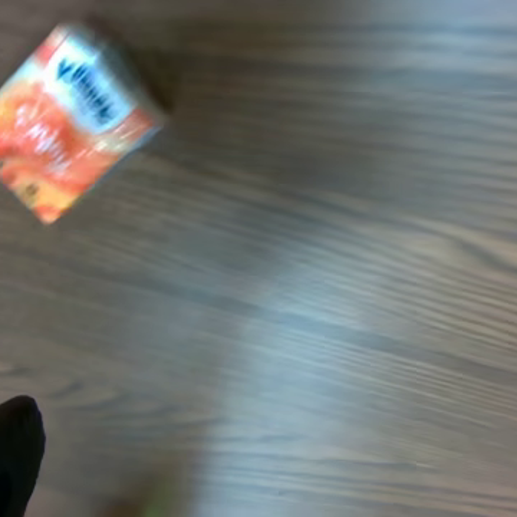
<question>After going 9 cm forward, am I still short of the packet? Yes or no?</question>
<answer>Yes.</answer>
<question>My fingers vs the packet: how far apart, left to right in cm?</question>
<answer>8.7 cm to the left.</answer>
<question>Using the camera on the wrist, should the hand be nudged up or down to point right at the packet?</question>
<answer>Up.</answer>
